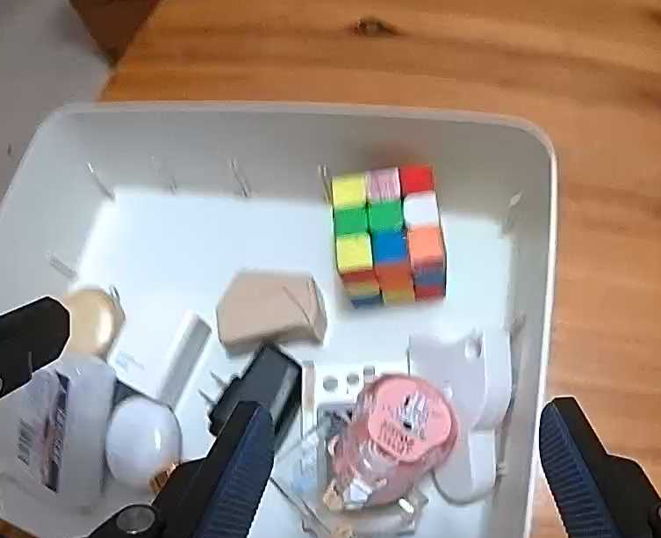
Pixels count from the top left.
**Question:** Is the surface at [325, 235] nearer the camera than the surface at [394, 193], or is it the reverse?
**Answer:** surface at [394, 193]

**Question:** Is the surface at [310, 259] nearer the camera than the surface at [154, 25], or is it the reverse?
**Answer:** surface at [310, 259]

**Question:** Report the depth value at the surface at [154, 149]. (in metres) Leave out the unit.
**Answer:** 0.332

**Question:** depth from camera for the surface at [638, 50]
(in metres) Leave out the unit.
**Answer:** 0.359

**Question:** What is the direct line distance between the surface at [154, 25] and the surface at [325, 235] in metres? Leave out the unit.
**Answer:** 0.307

**Question:** If I'm looking through this camera, how far away is the surface at [574, 53] in metres? Leave out the unit.
**Answer:** 0.367

**Question:** How far is the surface at [310, 259] to the surface at [574, 53] in metres? Leave out the unit.
**Answer:** 0.259

